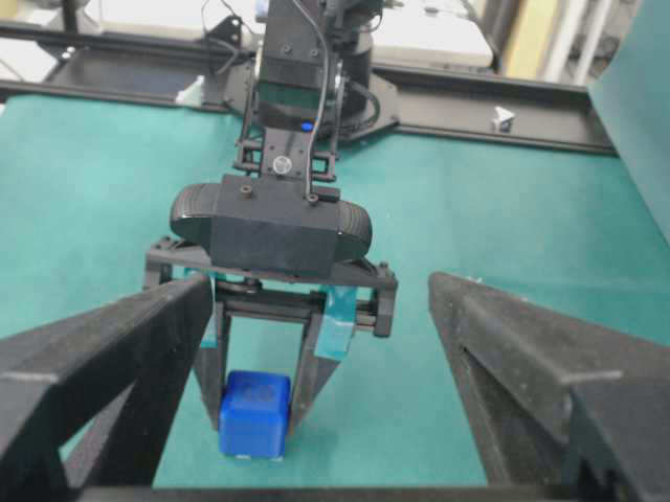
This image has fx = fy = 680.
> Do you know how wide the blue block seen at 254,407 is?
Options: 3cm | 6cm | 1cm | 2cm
3cm
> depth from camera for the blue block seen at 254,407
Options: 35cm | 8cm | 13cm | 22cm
35cm
